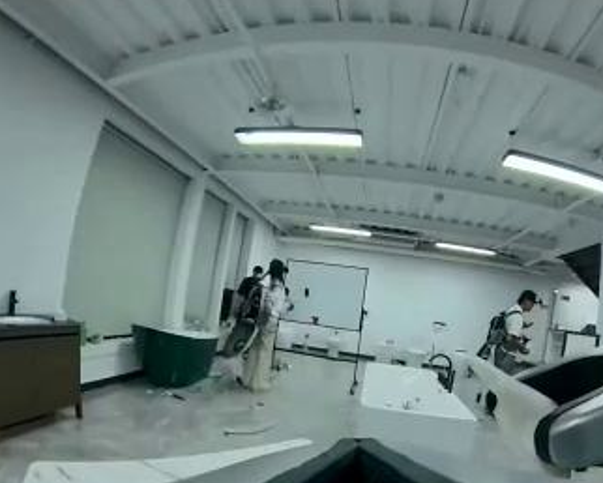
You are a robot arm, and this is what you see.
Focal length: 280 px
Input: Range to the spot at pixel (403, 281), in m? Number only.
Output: 4.330
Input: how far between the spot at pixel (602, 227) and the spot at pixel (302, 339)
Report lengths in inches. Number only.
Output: 198.5
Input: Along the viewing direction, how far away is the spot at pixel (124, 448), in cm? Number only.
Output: 150.9
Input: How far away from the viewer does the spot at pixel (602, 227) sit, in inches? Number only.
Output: 111.0
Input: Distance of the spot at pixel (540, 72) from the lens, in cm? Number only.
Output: 131.3
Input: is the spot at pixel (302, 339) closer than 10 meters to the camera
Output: yep
